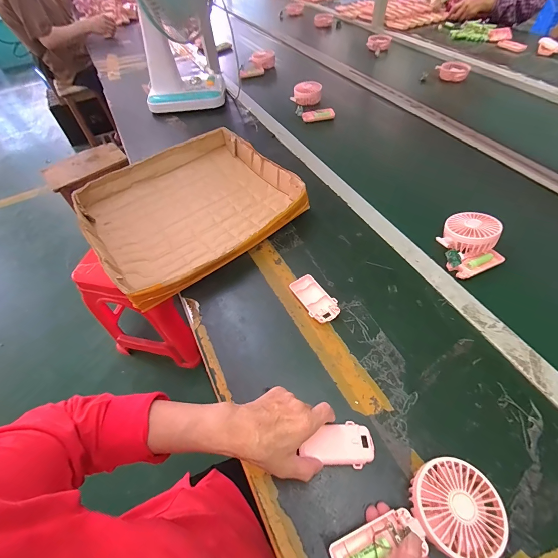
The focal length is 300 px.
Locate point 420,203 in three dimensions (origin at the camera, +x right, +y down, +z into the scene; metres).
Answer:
(0.463, -0.246, 0.972)

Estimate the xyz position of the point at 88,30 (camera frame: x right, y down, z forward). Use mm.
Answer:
(-855, -1116, 1330)

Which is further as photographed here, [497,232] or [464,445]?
[497,232]

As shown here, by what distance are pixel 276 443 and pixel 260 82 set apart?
1190 millimetres

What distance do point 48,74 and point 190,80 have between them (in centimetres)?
104.0

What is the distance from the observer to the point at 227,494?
43.3 centimetres

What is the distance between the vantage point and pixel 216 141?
0.745 meters

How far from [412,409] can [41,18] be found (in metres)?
2.028

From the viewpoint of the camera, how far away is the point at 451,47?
107.3 centimetres

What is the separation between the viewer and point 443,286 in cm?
50.8

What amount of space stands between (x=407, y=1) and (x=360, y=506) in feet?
6.073

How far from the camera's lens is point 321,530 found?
33.6 cm

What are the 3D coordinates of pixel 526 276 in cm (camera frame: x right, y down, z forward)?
(69.1, -0.8, 82.6)

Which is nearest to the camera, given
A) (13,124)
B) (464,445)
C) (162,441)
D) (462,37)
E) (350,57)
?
(162,441)

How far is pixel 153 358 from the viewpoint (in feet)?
4.302

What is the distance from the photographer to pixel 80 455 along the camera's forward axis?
0.933 feet

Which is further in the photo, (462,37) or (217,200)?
(462,37)

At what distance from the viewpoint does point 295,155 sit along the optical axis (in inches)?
30.28

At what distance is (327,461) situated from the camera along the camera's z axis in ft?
1.172

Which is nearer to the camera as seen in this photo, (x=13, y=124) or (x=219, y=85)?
(x=219, y=85)

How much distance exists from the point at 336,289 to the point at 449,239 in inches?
9.02

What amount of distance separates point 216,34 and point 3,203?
147.2 centimetres

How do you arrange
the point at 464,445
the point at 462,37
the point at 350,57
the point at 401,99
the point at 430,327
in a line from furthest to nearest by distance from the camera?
the point at 350,57 → the point at 462,37 → the point at 401,99 → the point at 430,327 → the point at 464,445
